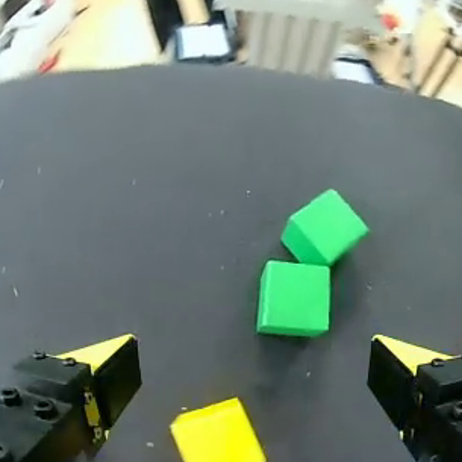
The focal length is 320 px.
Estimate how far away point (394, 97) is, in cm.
26.0
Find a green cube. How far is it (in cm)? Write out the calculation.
Location: (324, 227)
Edges: (301, 207), (341, 253)
Size in pixels = √((341 - 301)² + (253 - 207)²) = 61 px
True size ≈ 3.0 cm
Distance from the camera = focal length × true size / size in pixels = 320 × 3.0 / 61 = 15.7 cm
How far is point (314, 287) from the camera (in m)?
0.142
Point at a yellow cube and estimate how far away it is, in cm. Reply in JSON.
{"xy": [217, 443], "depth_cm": 10.7}
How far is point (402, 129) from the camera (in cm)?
24.2
